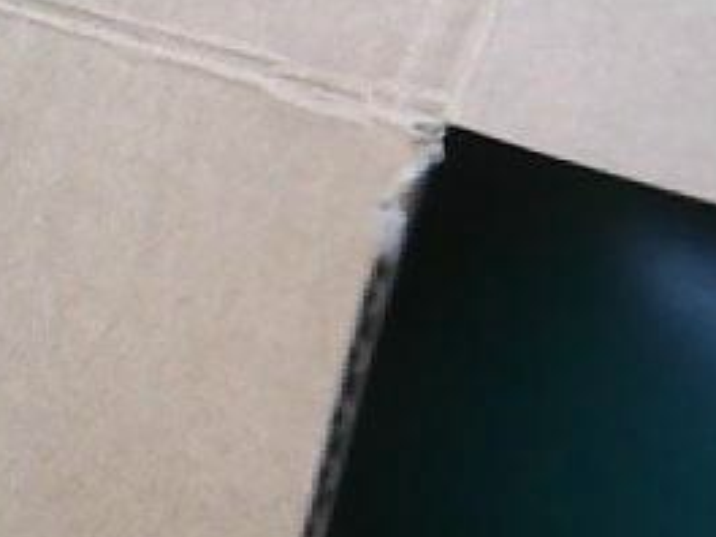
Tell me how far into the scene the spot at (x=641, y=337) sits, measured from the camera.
20 centimeters
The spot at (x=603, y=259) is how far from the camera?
20 centimeters
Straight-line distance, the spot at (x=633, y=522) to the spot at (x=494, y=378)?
3 centimeters
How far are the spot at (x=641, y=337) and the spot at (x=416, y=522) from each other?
5 centimeters
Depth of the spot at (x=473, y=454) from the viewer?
21 centimeters
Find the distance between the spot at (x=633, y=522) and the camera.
19 centimeters
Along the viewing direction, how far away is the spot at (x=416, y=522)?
21 centimeters
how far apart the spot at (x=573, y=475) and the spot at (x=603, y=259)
3 centimeters
